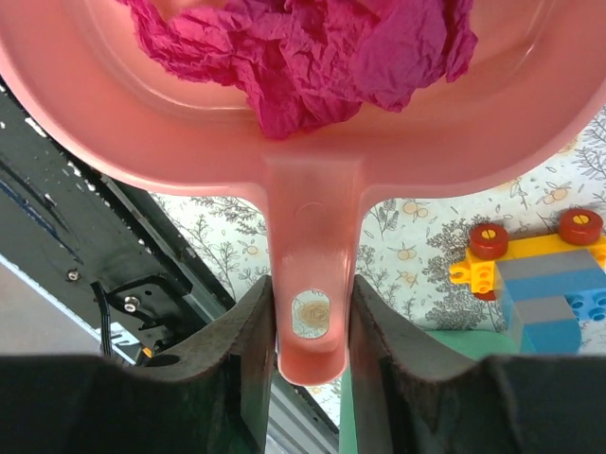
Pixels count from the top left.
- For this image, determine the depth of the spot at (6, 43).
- Roughly 86 millimeters.
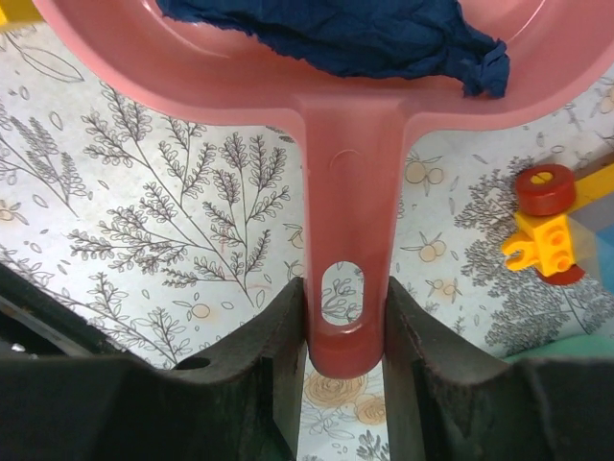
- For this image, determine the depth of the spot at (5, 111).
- Roughly 169 millimeters.
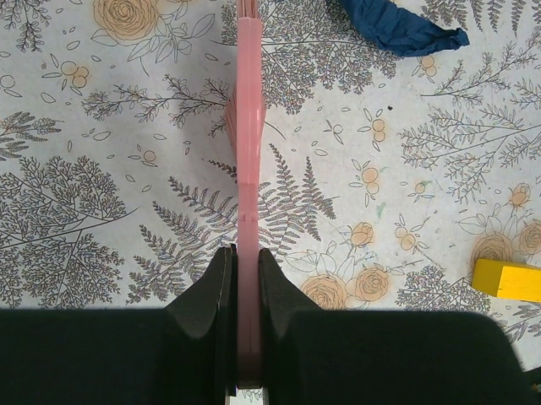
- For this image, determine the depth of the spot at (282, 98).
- Roughly 252 millimeters.
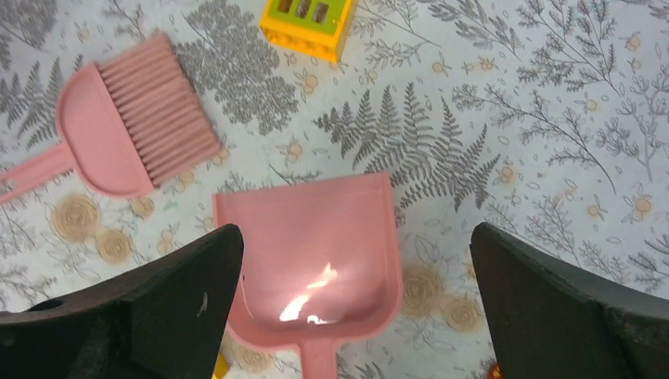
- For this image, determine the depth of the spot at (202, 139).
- Roughly 345 millimeters.
